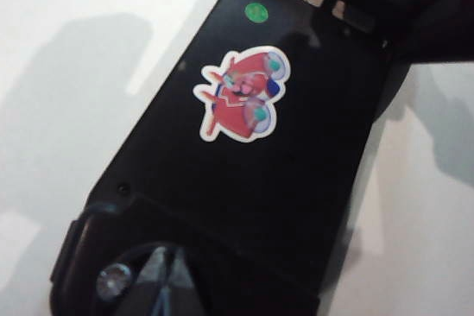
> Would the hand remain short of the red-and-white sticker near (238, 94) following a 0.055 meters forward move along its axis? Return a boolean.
True
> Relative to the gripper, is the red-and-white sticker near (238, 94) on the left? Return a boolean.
False
